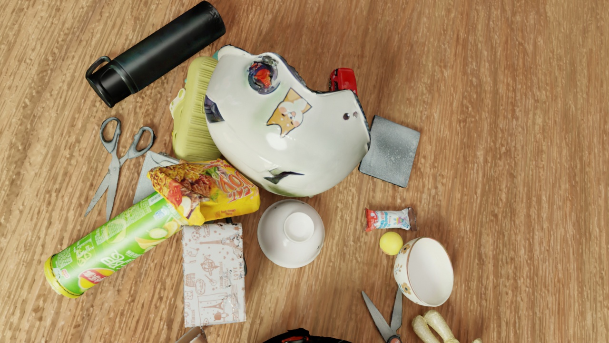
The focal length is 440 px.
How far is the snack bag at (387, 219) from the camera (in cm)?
78.1
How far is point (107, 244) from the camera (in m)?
0.594
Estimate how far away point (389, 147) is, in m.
0.814
